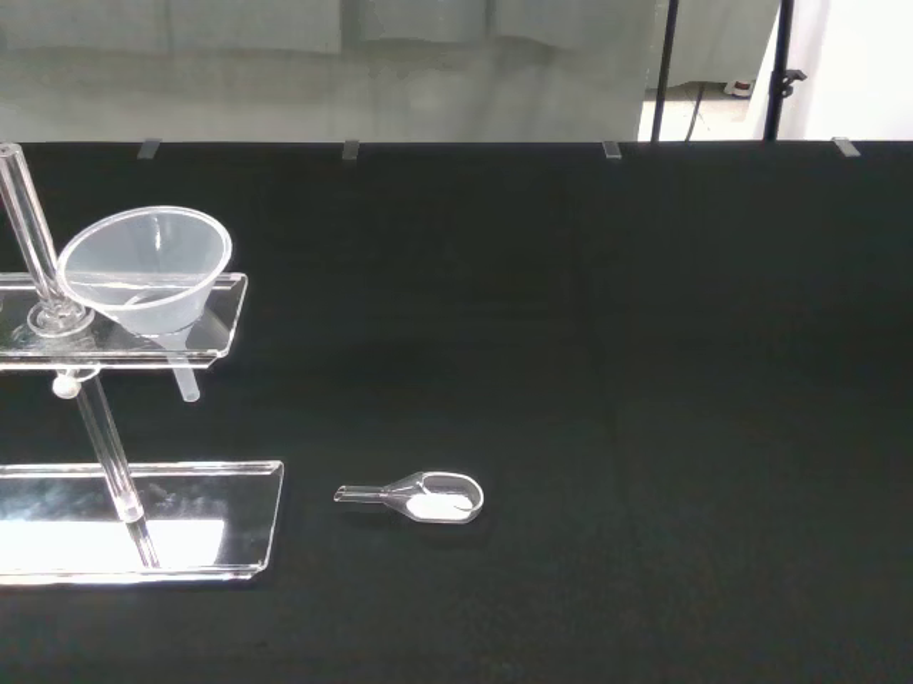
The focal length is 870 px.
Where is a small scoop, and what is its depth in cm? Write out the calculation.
Location: (425, 498)
Endpoints: (334, 498), (482, 498)
Size in the image = 482 − 334 = 148 px
Actual size ≈ 10.7 cm
Distance from the camera = focal length × actual size / size in the image = 870 × 10.7 / 148 = 62.9 cm
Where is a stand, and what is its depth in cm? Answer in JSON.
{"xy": [181, 520], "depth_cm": 61.3}
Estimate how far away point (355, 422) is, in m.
0.692
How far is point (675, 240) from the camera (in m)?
0.904
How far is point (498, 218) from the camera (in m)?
0.931
